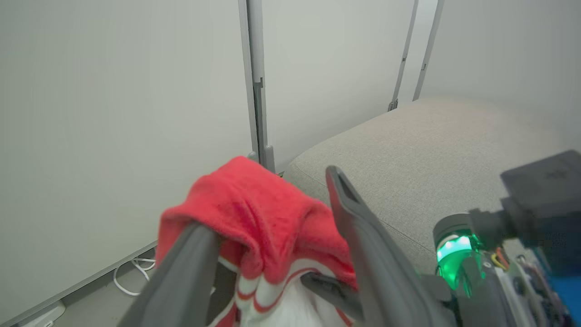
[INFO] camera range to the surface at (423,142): 60.4 cm
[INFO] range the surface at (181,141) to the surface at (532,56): 139.9 cm
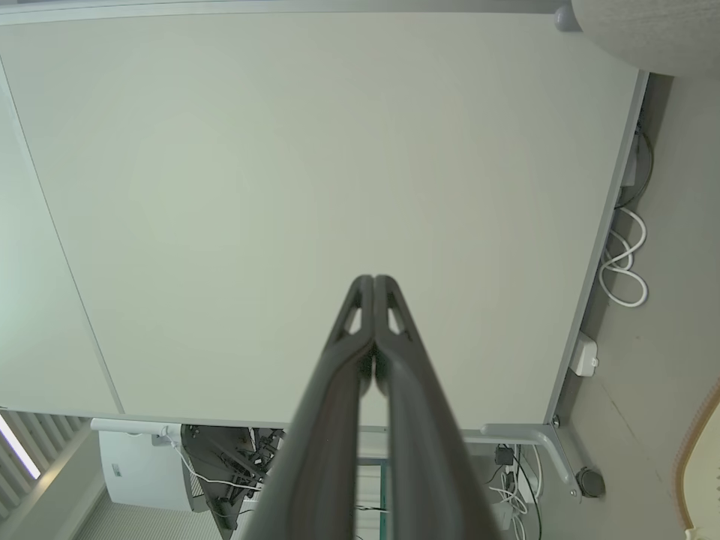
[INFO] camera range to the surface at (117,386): 99.5 cm
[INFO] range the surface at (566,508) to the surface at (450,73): 115.8 cm
